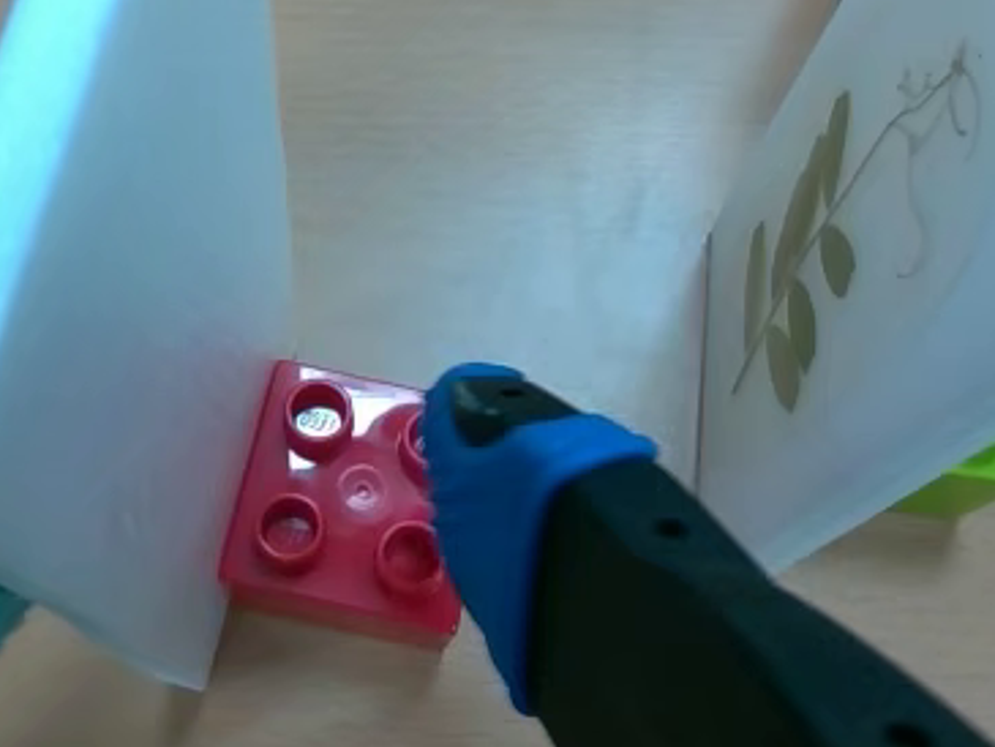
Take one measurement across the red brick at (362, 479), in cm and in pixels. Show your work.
Physical size ~ 3.6 cm
Edge pixels: (331, 626), (383, 383)
Size in the image = sqrt((383 - 331)**2 + (626 - 383)**2) = 249 px
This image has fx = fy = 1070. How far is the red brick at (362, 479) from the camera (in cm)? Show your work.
Distance from the camera = focal length * physical size / size in the image = 1070 * 3.6 / 249 = 15.5 cm
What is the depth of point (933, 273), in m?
0.091
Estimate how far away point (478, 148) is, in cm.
18.7
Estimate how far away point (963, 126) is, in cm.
9.0
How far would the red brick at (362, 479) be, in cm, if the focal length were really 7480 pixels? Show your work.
Distance from the camera = focal length * physical size / size in the image = 7480 * 3.6 / 249 = 108.1 cm
